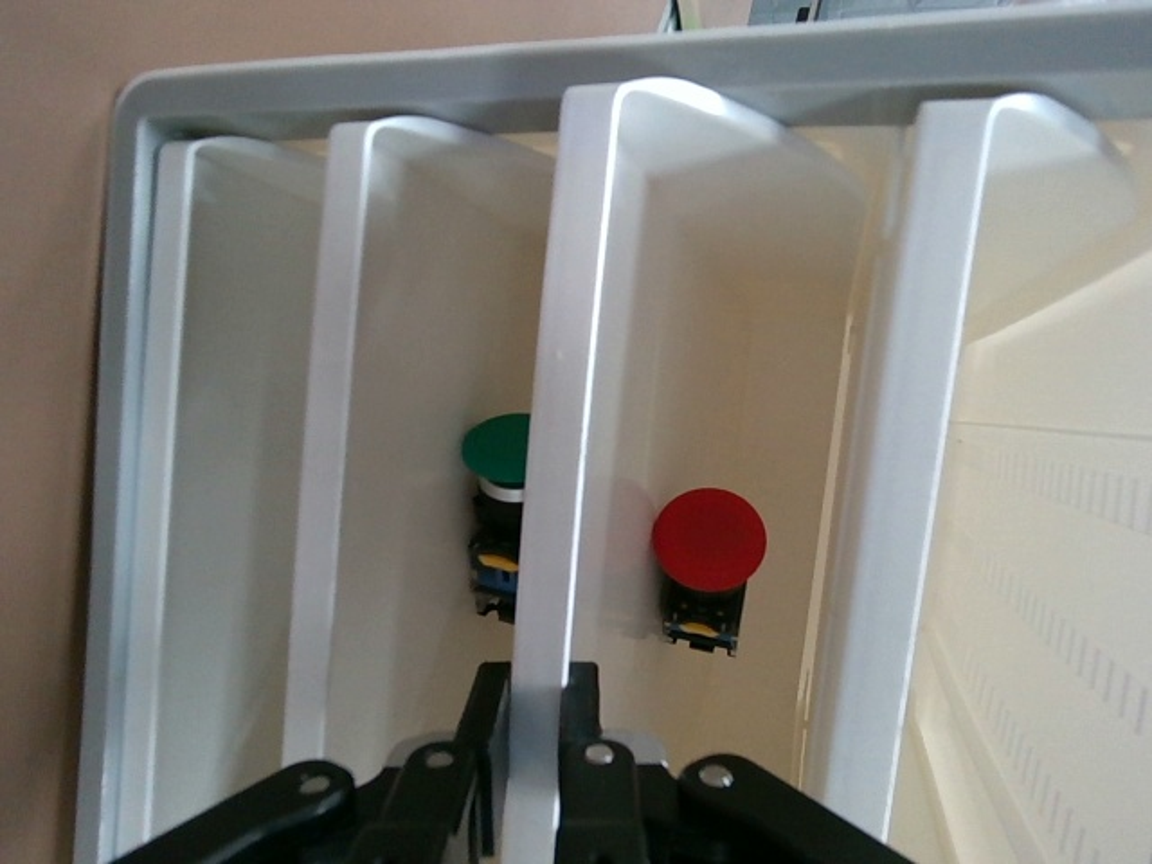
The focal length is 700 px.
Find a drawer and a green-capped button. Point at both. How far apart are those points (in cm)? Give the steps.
Drawer: at (591, 360), depth ≈ 14.4 cm
Green-capped button: at (495, 452), depth ≈ 23.8 cm
Gap in the image plane ≈ 3.7 cm
Depth gap = 23.8 - 14.4 = 9.4 cm
Distance = √(gap in the image plane² + depth gap²) = √(3.7² + 9.4²) = 10.1 cm
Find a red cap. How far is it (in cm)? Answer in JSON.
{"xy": [706, 539], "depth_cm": 25.2}
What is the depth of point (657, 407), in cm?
21.6
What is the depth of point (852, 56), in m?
0.131
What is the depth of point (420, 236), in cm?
19.8
